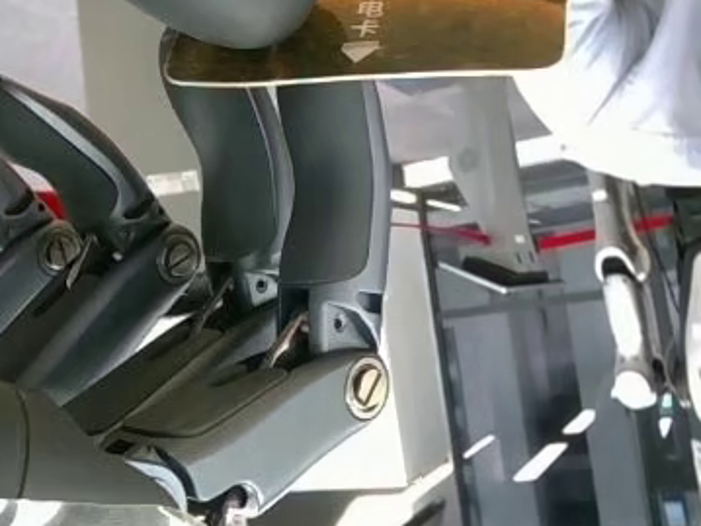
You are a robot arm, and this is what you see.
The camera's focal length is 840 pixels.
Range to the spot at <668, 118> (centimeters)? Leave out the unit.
57.2

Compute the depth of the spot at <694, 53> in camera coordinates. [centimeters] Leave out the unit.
57.7

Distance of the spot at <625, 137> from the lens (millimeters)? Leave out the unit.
578

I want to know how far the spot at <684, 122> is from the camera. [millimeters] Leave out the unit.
577

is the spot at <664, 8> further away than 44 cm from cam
yes

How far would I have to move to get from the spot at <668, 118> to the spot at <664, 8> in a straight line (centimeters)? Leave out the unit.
7.8

